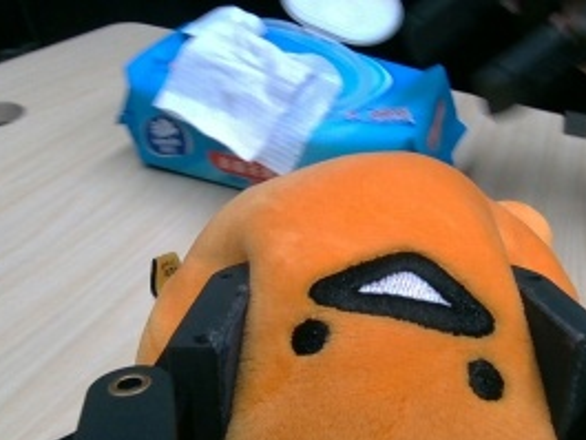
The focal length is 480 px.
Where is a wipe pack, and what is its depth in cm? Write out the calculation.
Pixel: (257, 102)
Endpoints: (126, 70), (449, 154)
Apparent size = √((449 − 126)² + (154 − 70)²) = 334 px
Actual size ≈ 21.0 cm
Distance from the camera = focal length × actual size / apparent size = 480 × 21.0 / 334 = 30.2 cm
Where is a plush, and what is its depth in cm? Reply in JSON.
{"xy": [392, 436], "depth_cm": 7.1}
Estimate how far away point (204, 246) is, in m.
0.125
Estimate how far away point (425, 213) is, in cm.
9.5
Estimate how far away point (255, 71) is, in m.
0.281
